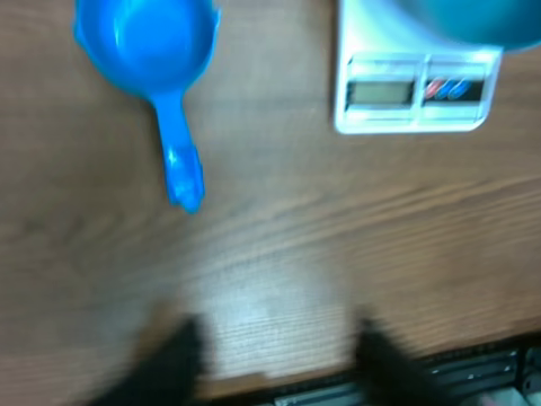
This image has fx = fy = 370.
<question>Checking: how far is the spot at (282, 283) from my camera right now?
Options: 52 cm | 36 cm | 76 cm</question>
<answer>36 cm</answer>
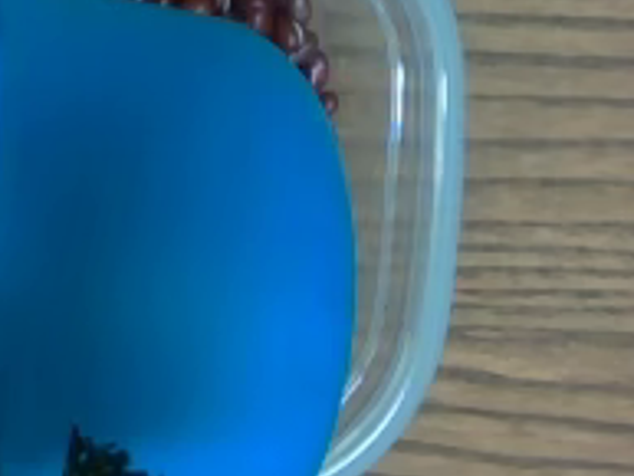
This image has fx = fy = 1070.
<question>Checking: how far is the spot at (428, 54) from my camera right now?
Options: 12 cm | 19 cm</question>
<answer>19 cm</answer>
